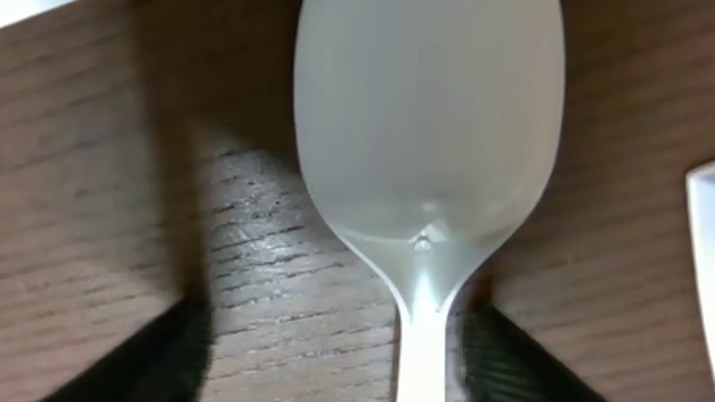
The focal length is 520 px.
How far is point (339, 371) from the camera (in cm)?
10.2
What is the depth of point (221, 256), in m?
0.089
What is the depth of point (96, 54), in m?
0.073
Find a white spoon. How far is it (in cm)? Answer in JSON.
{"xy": [431, 43], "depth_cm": 6.5}
